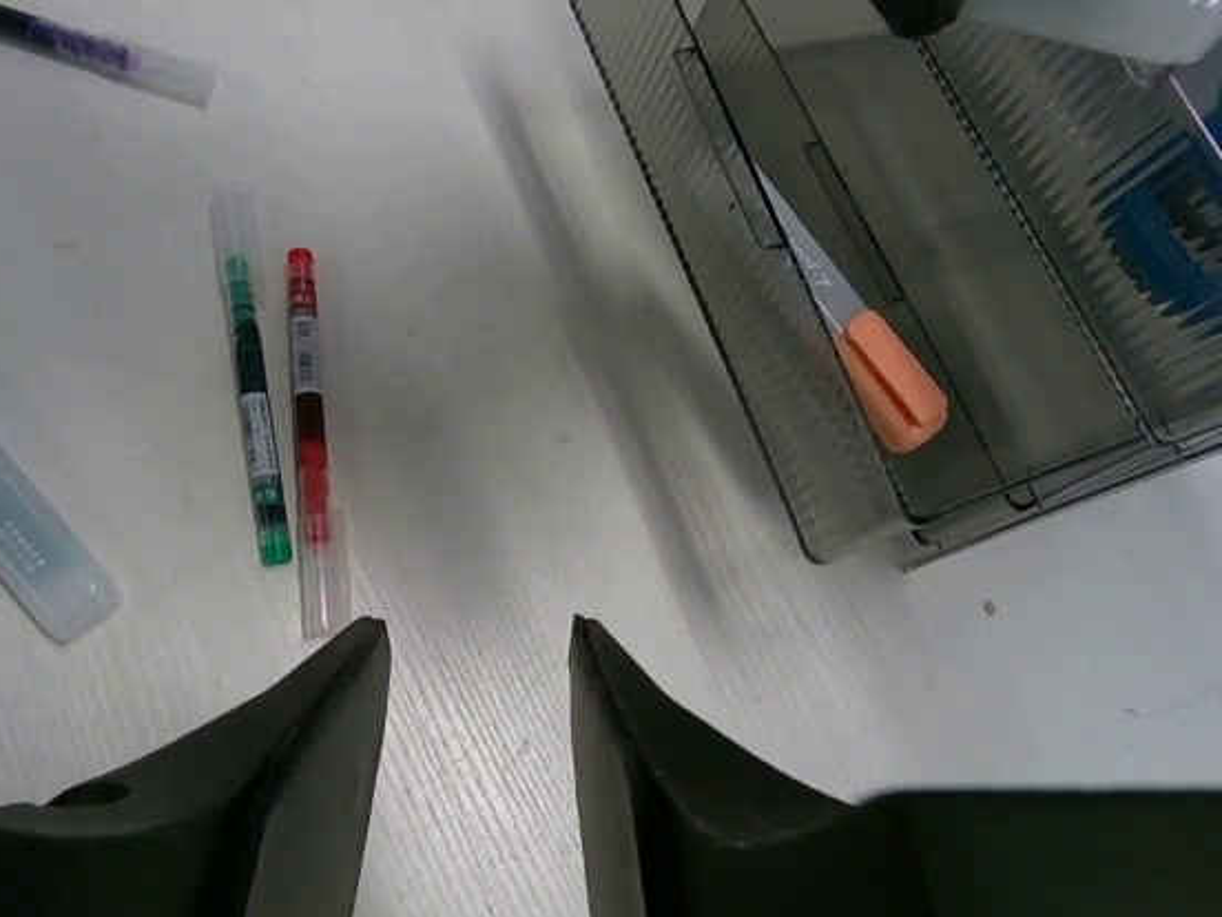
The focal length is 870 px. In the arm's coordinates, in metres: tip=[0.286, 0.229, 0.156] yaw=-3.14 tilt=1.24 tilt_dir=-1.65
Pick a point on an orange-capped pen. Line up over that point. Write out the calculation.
Orange-capped pen: at (868, 355)
Spot straight below the gripper: (386, 738)
Offset right in the picture ≈ 0.137 m
Offset up in the picture ≈ 0.116 m
Picture right, in the arm's axes = (cos(yaw), sin(yaw)) = (cos(-3.14), sin(-3.14)) = (-1.000, -0.002)
Picture up, in the arm's axes = (-sin(yaw), cos(yaw)) = (0.002, -1.000)
Move = offset right · picture right + offset up · picture up = 0.137 · (-1.000, -0.002) + 0.116 · (0.002, -1.000) = (-0.137, -0.116) m
Target = tip + move = (0.286, 0.229) + (-0.137, -0.116) = (0.149, 0.113) m
Length of the move = √((-0.137)² + (-0.116)²) = 0.180 m
Lined up before moving (within 0.02 m)? 0.180 ≥ 0.02, so no
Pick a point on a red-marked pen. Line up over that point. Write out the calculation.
Red-marked pen: at (311, 421)
Spot straight below the gripper: (386, 738)
Offset right in the picture ≈ -0.033 m
Offset up in the picture ≈ 0.103 m
Picture right, in the arm's axes = (cos(yaw), sin(yaw)) = (cos(-3.14), sin(-3.14)) = (-1.000, -0.002)
Picture up, in the arm's axes = (-sin(yaw), cos(yaw)) = (0.002, -1.000)
Move = offset right · picture right + offset up · picture up = -0.033 · (-1.000, -0.002) + 0.103 · (0.002, -1.000) = (0.033, -0.103) m
Target = tip + move = (0.286, 0.229) + (0.033, -0.103) = (0.319, 0.126) m
Length of the move = √(0.033² + (-0.103)²) = 0.108 m
Lined up before moving (within 0.02 m)? 0.108 ≥ 0.02, so no
